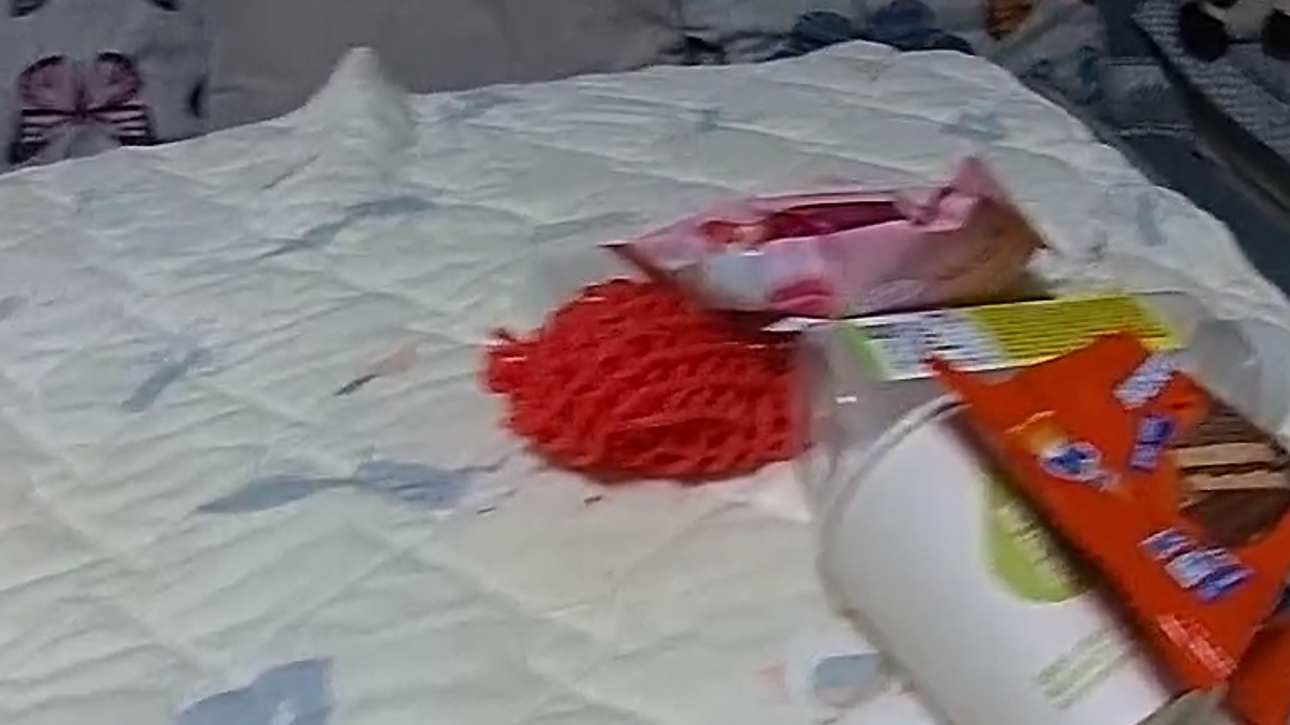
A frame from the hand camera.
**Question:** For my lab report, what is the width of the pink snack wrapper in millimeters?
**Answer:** 36

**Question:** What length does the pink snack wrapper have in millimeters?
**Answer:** 101

